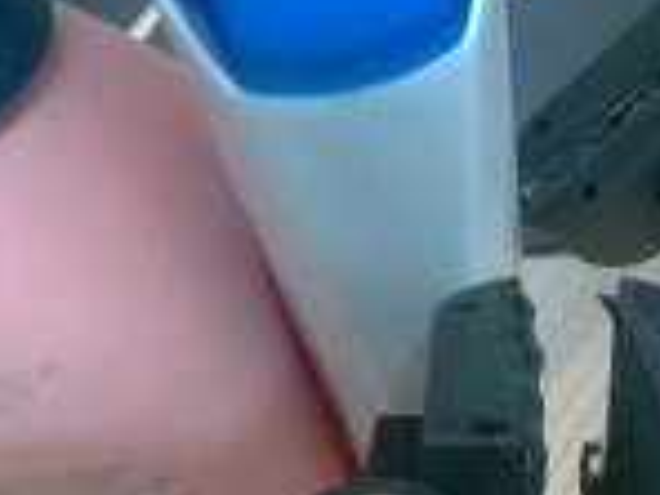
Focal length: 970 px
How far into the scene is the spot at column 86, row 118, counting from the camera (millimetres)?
129 millimetres.
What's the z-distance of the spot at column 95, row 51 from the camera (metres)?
0.133 metres.
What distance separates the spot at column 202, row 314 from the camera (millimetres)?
135 millimetres.
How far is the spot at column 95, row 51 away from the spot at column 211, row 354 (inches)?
1.7 inches.
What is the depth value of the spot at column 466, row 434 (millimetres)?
76 millimetres.
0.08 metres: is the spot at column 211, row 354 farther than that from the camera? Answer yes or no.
Yes.
